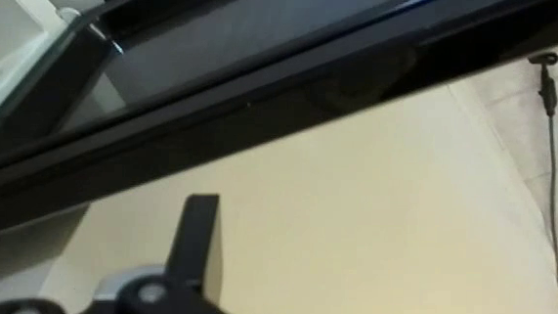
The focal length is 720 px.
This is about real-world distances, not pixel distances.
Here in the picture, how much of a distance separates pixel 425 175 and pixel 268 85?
2.497ft

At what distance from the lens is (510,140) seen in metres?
1.59

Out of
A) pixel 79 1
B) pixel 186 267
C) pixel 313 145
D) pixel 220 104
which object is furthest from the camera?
pixel 313 145

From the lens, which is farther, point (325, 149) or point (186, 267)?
point (325, 149)

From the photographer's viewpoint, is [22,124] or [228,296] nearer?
[22,124]

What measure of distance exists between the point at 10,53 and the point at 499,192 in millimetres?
1020

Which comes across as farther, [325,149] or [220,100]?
[325,149]

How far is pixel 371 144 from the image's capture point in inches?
36.31

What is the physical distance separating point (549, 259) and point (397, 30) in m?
1.39

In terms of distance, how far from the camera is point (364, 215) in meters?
0.83

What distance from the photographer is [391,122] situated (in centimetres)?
101.4

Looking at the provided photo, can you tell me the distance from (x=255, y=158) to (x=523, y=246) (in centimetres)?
90.1

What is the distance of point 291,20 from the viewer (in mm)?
433

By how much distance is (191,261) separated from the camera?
12.9 centimetres

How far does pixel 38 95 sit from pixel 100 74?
0.05m

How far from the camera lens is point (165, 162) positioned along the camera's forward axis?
36.7 cm

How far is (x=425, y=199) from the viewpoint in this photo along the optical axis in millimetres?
1026

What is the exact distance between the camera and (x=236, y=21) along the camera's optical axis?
0.49 metres

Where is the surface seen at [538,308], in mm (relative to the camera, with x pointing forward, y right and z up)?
(1345, 484, -282)

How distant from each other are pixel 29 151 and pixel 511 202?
119.3 centimetres

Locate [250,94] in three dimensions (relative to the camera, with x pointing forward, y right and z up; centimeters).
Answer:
(33.6, -1.3, 3.0)

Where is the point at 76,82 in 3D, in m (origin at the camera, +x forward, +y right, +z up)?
(0.563, -0.159, 0.059)

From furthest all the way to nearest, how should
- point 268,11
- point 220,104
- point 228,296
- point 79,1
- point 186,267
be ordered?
point 79,1
point 228,296
point 268,11
point 220,104
point 186,267
